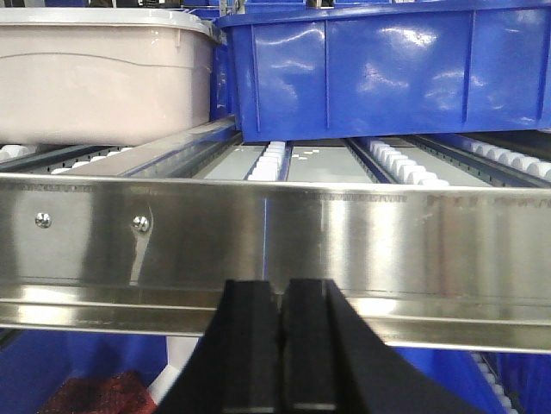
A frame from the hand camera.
farther object (pixel <269, 379> | the blue bin @ <386, 74>):
blue bin @ <386, 74>
pixel <325, 15> camera distance (inches):
22
front-most of pixel <70, 32>, pixel <380, 309>:
pixel <380, 309>
